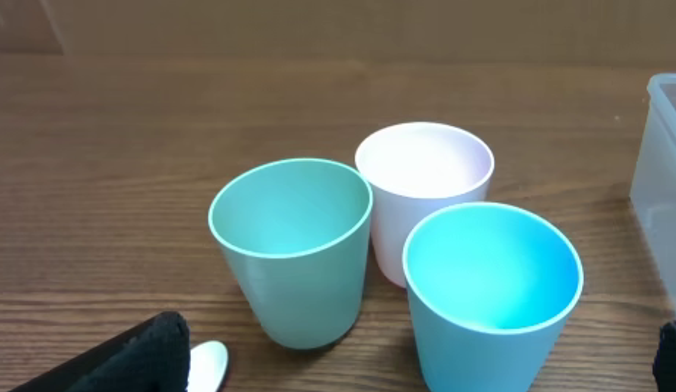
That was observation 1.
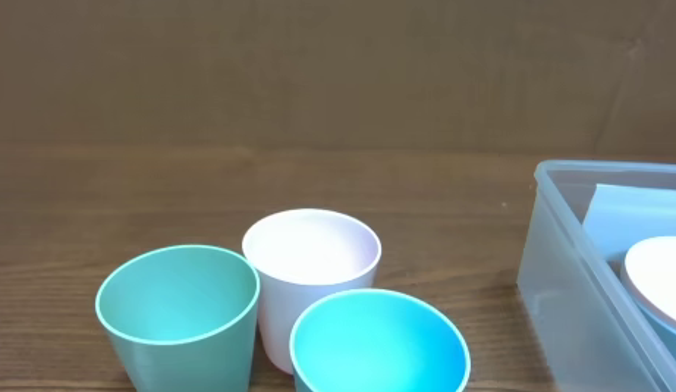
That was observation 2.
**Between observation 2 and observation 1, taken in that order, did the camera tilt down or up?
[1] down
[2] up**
[1]

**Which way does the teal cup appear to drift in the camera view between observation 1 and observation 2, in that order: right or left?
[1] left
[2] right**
[1]

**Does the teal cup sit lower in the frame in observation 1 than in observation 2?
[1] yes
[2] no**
[2]

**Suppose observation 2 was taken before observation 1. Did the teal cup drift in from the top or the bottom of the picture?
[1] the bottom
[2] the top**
[1]

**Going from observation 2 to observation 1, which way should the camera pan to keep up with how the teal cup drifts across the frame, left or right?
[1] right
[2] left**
[1]

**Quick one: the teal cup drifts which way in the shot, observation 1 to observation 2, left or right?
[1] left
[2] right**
[1]

